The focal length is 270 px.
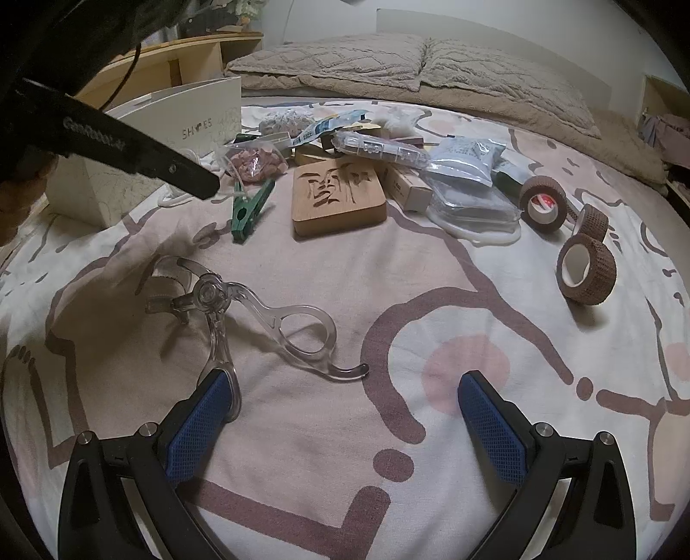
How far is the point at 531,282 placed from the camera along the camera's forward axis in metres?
0.136

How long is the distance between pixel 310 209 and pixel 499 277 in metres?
0.124

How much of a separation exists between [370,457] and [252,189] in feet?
0.720

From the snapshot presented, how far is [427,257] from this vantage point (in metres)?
0.148

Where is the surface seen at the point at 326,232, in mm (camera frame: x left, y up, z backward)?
(13, 41, -165)

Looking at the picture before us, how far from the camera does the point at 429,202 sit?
0.172 meters

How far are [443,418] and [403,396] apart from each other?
18 millimetres

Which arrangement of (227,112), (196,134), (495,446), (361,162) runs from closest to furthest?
(495,446) < (361,162) < (196,134) < (227,112)

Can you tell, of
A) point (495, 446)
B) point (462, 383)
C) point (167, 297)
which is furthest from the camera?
point (167, 297)

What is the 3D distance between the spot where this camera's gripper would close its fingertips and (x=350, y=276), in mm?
48

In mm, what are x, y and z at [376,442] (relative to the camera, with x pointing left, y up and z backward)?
(-10, -52, -85)

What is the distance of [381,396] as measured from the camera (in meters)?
0.096

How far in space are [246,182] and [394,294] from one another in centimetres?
18.2

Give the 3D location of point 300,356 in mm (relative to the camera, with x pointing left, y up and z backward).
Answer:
(20, -25, -108)

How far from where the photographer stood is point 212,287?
0.115 meters

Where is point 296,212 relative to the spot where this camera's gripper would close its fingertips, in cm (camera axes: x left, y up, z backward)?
(3.4, 9.1, -3.5)

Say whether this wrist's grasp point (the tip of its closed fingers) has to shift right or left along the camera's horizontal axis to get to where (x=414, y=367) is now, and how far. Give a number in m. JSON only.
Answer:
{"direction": "right", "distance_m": 0.026}

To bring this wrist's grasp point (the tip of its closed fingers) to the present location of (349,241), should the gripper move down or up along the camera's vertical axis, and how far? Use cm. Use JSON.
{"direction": "up", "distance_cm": 7.0}

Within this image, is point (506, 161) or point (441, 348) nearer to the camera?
point (441, 348)

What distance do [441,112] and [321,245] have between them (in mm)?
405

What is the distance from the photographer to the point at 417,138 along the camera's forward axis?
223mm

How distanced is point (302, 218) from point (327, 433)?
125 mm

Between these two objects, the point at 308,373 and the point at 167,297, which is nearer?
the point at 308,373

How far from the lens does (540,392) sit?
0.304 ft

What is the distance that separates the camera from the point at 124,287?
134mm

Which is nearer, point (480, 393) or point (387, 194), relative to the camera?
point (480, 393)

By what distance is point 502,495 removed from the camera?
6.5cm
